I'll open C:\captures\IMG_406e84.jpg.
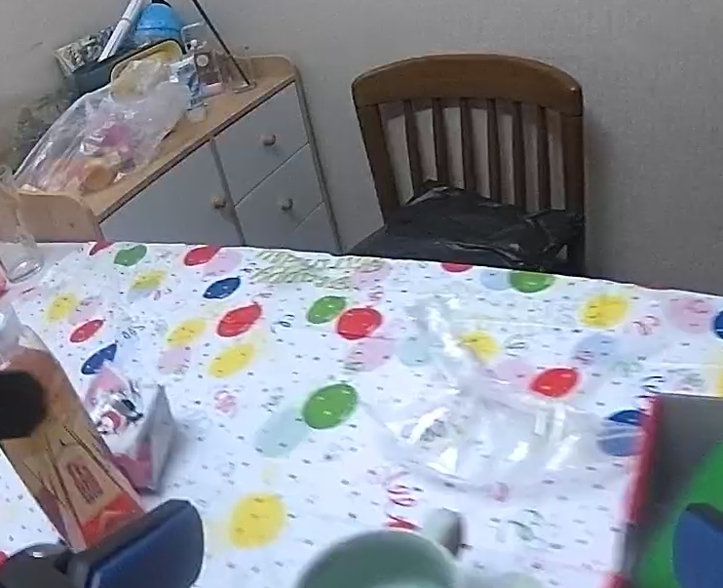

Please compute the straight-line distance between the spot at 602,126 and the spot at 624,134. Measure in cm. 4.0 cm
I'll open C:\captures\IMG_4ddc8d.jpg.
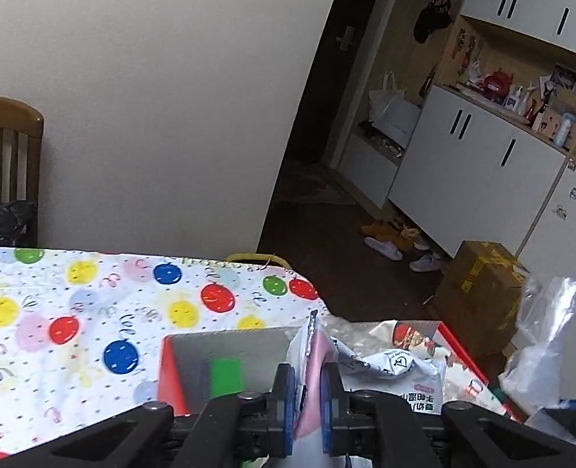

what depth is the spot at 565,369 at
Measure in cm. 150.4 cm
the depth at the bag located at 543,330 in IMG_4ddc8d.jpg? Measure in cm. 20.3 cm
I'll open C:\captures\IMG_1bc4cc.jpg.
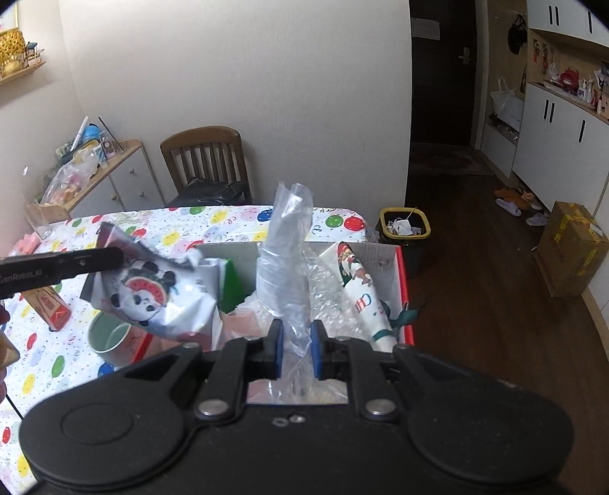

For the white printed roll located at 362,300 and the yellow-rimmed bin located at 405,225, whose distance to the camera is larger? the yellow-rimmed bin
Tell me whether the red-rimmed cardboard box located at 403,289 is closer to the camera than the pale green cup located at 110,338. yes
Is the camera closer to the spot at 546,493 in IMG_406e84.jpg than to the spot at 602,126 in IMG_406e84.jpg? yes
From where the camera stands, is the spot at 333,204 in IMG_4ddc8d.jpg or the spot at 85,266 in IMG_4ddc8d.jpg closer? the spot at 85,266 in IMG_4ddc8d.jpg
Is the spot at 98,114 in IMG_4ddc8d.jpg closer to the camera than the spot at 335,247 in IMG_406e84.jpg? yes
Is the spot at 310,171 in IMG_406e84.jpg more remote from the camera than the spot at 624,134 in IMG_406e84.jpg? yes
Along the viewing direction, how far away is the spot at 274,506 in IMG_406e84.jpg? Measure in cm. 48.1 cm
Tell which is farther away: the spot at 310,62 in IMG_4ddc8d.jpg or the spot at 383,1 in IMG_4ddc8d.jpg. the spot at 383,1 in IMG_4ddc8d.jpg
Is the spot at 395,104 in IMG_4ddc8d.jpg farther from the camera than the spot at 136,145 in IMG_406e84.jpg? yes
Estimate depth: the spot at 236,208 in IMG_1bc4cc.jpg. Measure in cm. 62.3 cm
